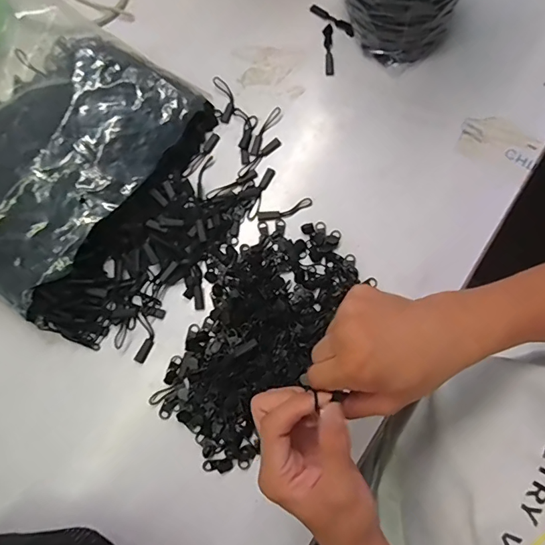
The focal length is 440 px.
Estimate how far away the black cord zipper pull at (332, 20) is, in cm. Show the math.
Endpoints: (311, 5), (354, 32)
Actual size ≈ 6.0 cm
Size in the image = √((354 - 311)² + (32 - 5)²) = 51 px
Depth = focal length · actual size / size in the image = 440 · 6.0 / 51 = 51.8 cm
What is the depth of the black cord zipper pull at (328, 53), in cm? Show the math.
Endpoints: (328, 24), (328, 76)
Actual size ≈ 6.0 cm
Size in the image = 76 - 24 = 52 px
Depth = focal length · actual size / size in the image = 440 · 6.0 / 52 = 50.8 cm
